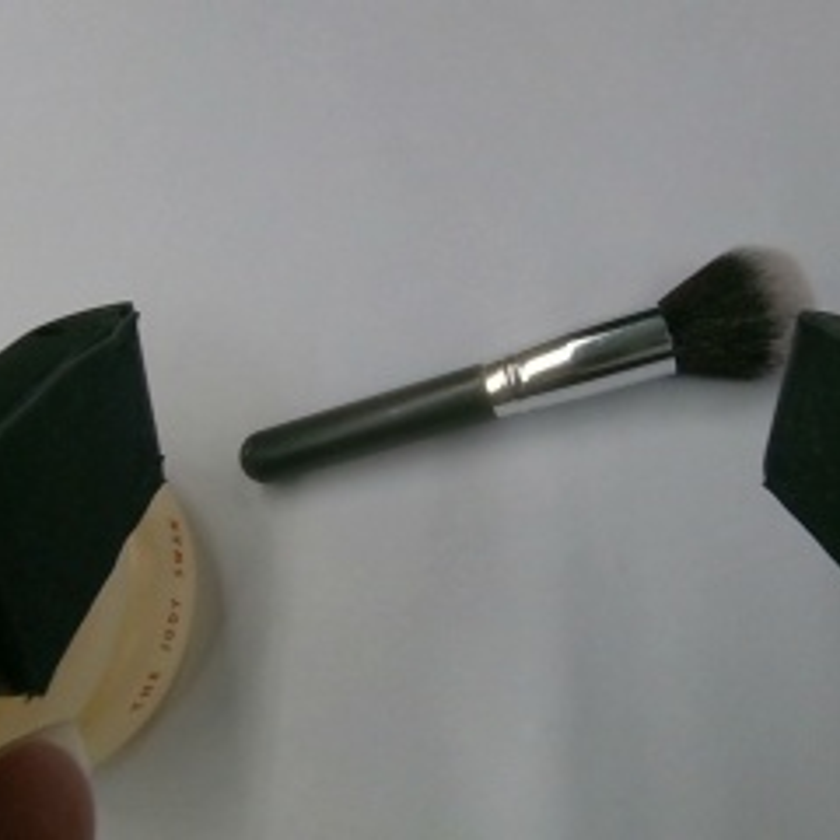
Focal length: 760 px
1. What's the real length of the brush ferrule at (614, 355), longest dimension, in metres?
0.050 metres
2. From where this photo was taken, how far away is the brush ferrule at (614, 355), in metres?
0.204 metres
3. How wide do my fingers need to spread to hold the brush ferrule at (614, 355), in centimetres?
1.6 centimetres
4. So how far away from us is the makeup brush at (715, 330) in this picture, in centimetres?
19.5 centimetres
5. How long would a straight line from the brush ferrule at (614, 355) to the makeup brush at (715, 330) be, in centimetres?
2.6 centimetres
